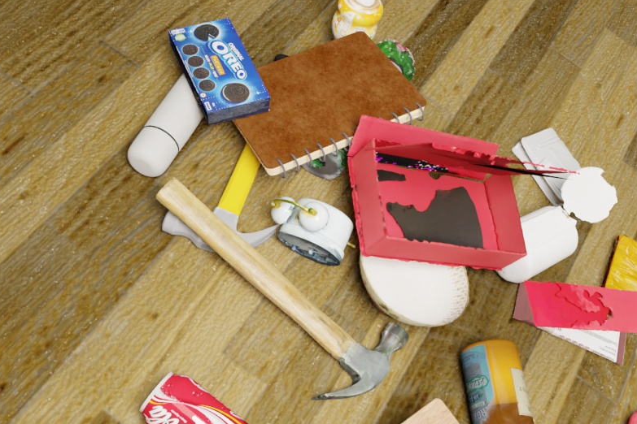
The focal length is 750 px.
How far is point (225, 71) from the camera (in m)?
0.907
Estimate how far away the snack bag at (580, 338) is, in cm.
97.0
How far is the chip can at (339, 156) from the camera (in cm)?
99.9
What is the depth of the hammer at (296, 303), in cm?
84.9
